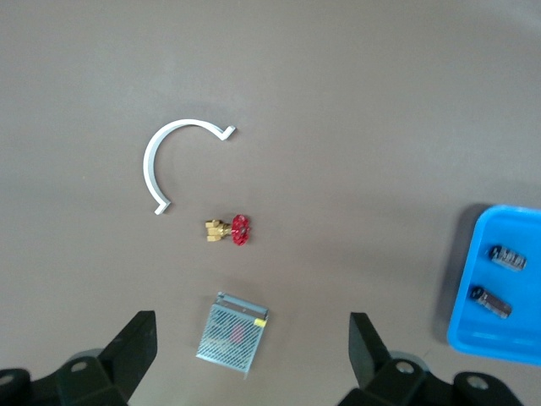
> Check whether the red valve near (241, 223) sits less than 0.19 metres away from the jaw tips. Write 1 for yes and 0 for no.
0
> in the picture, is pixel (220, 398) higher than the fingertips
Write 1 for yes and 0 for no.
0
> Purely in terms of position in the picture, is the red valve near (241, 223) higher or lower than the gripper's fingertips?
higher
